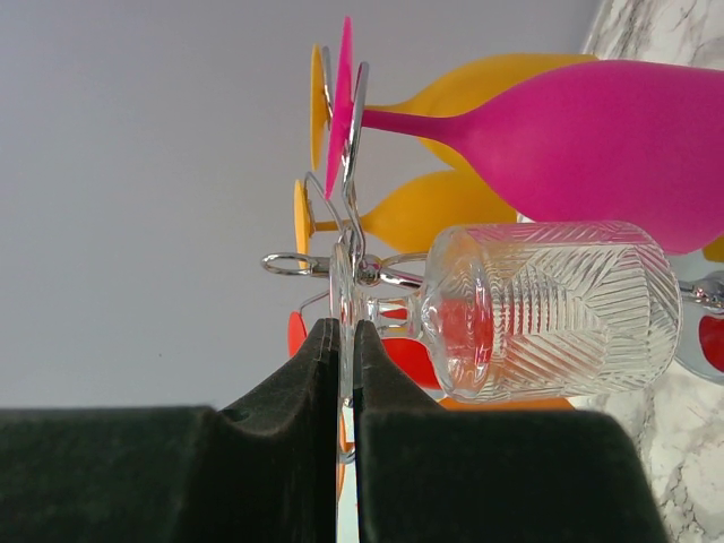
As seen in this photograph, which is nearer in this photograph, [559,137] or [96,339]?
[559,137]

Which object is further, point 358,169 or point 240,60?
point 358,169

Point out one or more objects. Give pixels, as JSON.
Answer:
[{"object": "clear wine glass", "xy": [544, 310]}]

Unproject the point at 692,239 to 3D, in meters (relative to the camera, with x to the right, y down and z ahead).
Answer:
(0.149, -0.016, 0.199)

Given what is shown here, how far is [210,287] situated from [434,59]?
0.408m

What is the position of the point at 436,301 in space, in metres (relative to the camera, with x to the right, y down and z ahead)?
(0.025, 0.010, 0.160)

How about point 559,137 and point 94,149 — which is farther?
point 94,149

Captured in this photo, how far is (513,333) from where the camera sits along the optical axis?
0.142 meters

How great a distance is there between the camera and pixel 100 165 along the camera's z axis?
498 millimetres

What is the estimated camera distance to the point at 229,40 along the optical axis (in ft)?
1.518

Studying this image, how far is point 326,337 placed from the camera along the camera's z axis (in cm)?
12.6

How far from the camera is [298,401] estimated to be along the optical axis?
0.082 metres

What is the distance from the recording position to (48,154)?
18.95 inches

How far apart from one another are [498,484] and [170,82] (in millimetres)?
542

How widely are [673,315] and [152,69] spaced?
0.511 m

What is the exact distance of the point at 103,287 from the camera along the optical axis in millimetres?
567

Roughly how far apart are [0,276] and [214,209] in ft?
0.876

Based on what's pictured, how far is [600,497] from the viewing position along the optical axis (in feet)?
0.097
